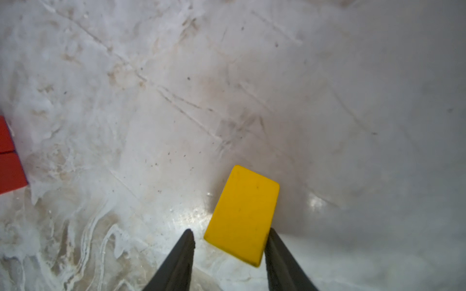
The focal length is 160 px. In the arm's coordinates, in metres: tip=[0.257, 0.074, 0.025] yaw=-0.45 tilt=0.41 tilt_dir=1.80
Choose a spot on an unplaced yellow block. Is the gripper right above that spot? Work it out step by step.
Unplaced yellow block: at (243, 214)
Spot straight below the gripper: (233, 223)
Gap right in the picture: about 0.010 m
Gap up in the picture: about 0.017 m
Picture right, in the arm's axes = (cos(yaw), sin(yaw)) = (cos(-0.45), sin(-0.45)) = (0.900, -0.435)
Picture up, in the arm's axes = (-sin(yaw), cos(yaw)) = (0.435, 0.900)
Move = gap right * picture right + gap up * picture up = 0.010 * (0.900, -0.435) + 0.017 * (0.435, 0.900) = (0.016, 0.011) m
Goal = tip + move = (0.257, 0.074) + (0.016, 0.011) = (0.273, 0.085) m
Length of the move = sqrt(0.016^2 + 0.011^2) = 0.019 m
Lined up (within 0.02 m)? 0.019 < 0.02, so yes
